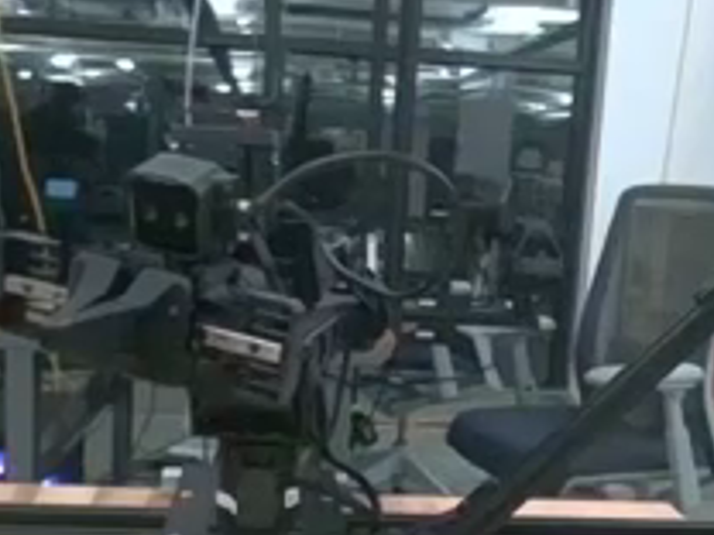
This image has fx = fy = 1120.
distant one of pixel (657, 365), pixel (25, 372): pixel (25, 372)
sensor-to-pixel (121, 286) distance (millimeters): 621
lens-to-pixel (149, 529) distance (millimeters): 786
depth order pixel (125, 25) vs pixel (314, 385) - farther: pixel (125, 25)
